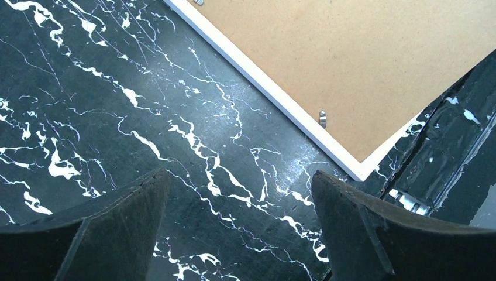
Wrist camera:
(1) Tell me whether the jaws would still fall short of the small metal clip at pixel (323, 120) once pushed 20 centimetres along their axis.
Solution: nope
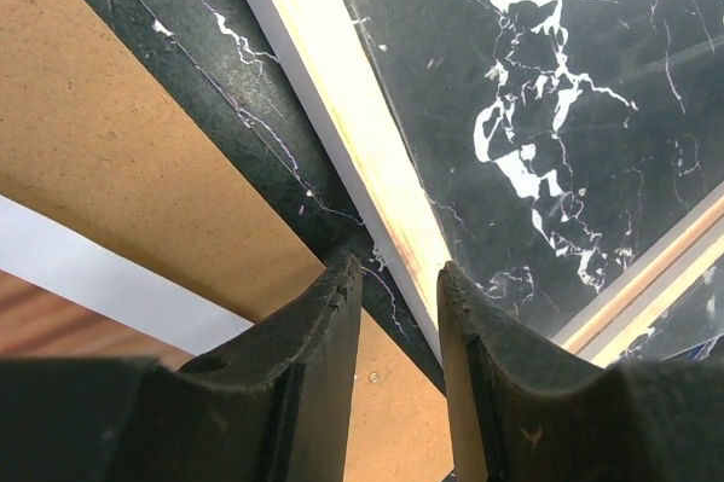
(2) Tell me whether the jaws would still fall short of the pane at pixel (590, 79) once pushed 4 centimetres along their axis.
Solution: yep
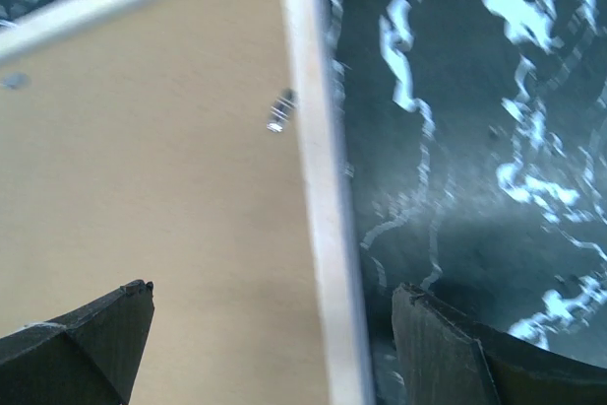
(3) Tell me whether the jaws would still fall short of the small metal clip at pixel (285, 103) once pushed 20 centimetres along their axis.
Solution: nope
